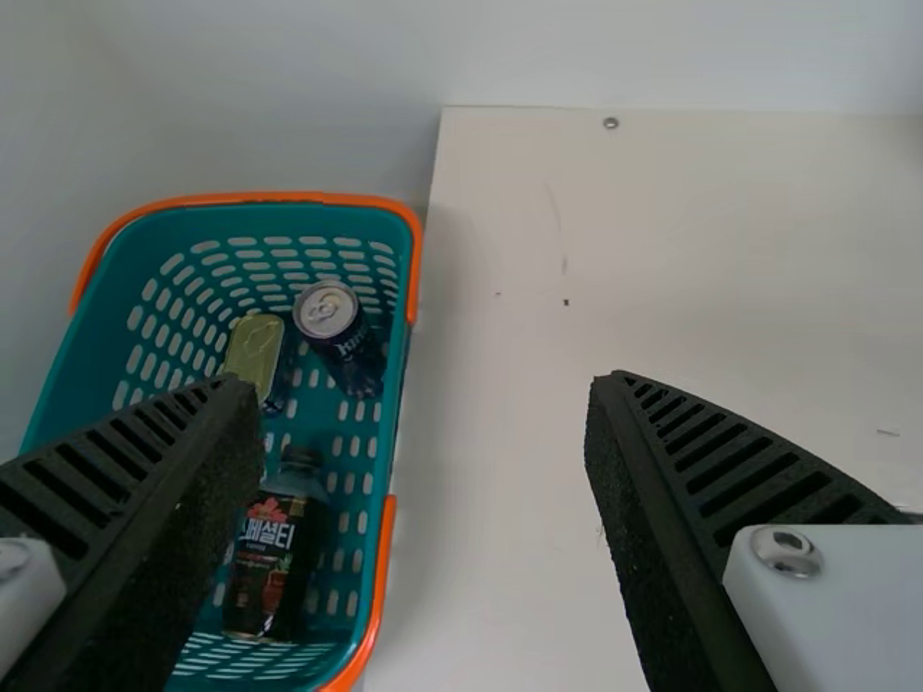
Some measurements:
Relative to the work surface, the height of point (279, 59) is 0.056 meters.
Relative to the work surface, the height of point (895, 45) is 0.070 meters.
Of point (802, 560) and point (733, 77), point (802, 560) is higher.
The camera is 0.424 meters above the work surface.
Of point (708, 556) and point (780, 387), point (780, 387) is lower.
